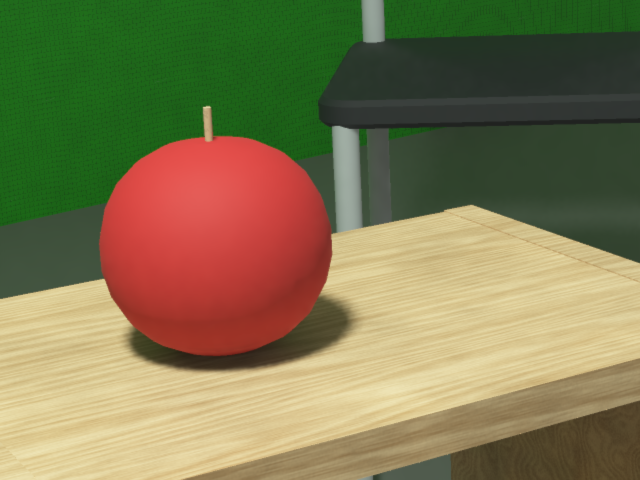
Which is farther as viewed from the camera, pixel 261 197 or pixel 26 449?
pixel 261 197

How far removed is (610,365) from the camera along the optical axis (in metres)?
0.47

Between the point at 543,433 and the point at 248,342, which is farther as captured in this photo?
the point at 543,433

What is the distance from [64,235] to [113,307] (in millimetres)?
2418

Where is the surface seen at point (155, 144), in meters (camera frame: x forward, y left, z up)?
(3.192, 0.331, 0.192)

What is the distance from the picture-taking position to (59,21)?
3005 mm

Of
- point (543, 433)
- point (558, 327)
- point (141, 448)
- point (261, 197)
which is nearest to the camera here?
point (141, 448)

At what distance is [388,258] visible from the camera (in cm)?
58.1

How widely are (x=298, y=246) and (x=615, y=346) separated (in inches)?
4.01

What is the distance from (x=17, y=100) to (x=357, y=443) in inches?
103.92

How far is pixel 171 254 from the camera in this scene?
45.4 centimetres

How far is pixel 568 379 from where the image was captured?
1.501ft

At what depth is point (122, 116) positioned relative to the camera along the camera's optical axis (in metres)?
3.13

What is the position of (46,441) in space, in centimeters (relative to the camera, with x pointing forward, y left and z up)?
(42.9, 7.4, -5.5)

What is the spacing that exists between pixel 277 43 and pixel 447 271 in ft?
9.22

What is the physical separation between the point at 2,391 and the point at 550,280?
19.3 cm

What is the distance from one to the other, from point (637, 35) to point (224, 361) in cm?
154.7

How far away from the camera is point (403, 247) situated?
594 mm

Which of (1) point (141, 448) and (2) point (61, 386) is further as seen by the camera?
(2) point (61, 386)

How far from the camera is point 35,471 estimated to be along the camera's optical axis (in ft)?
1.35

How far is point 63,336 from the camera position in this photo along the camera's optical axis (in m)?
0.51

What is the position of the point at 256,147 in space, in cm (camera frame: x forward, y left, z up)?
(47.6, 1.9, 2.8)

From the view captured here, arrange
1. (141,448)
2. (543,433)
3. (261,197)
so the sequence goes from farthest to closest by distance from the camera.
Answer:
1. (543,433)
2. (261,197)
3. (141,448)
